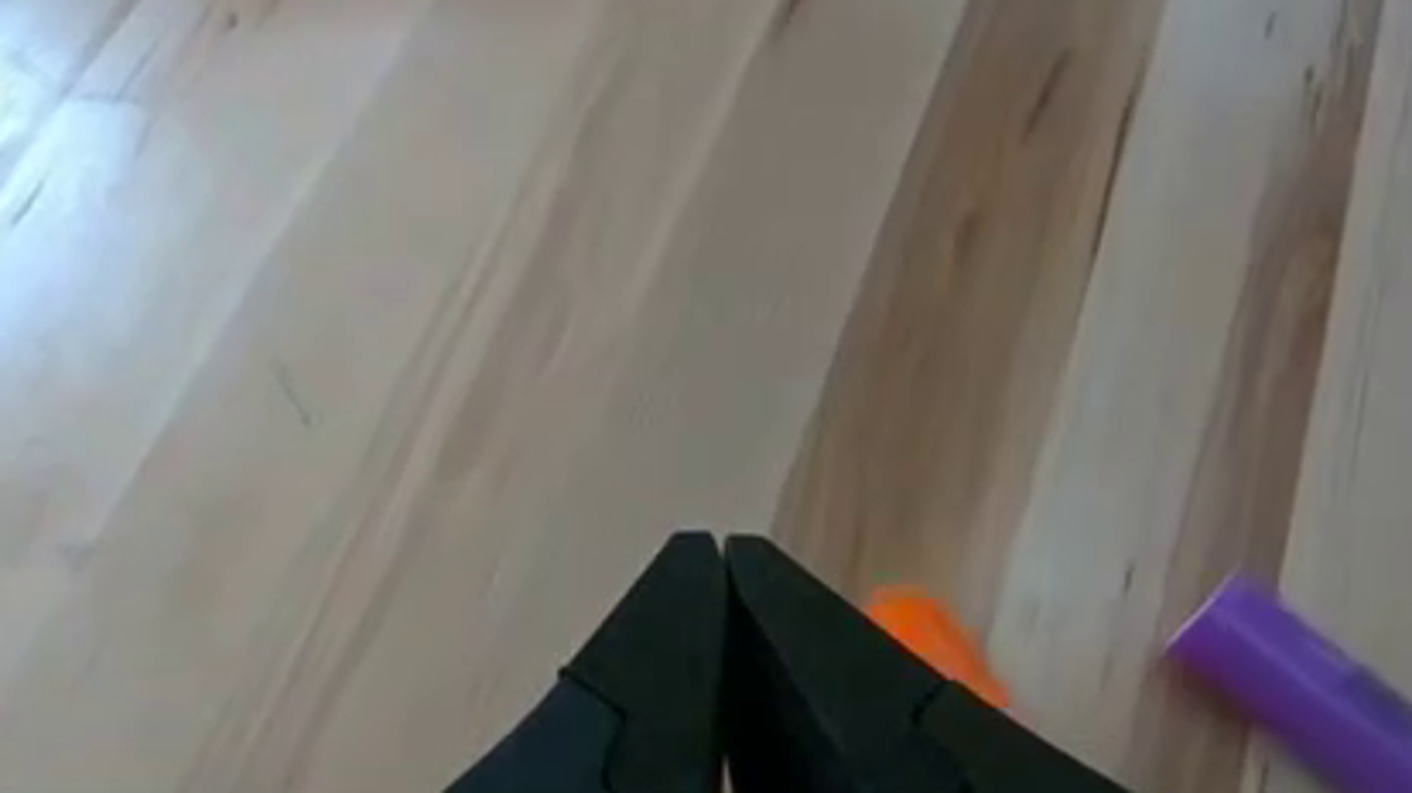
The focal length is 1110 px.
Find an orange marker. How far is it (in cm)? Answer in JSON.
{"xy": [911, 599], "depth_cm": 19.9}
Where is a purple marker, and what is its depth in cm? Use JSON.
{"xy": [1396, 763], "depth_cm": 16.7}
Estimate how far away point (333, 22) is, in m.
0.297
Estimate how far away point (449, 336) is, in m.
0.245
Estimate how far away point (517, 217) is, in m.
0.257
